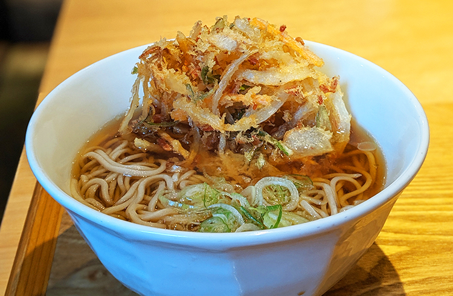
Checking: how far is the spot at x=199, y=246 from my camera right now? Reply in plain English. Maybe 265 mm.
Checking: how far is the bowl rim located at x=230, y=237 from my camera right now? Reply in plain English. Maybe 262 mm.
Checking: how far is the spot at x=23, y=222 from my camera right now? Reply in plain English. Maybe 392 mm.
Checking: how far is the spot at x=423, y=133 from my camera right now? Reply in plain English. Maybe 320 mm.
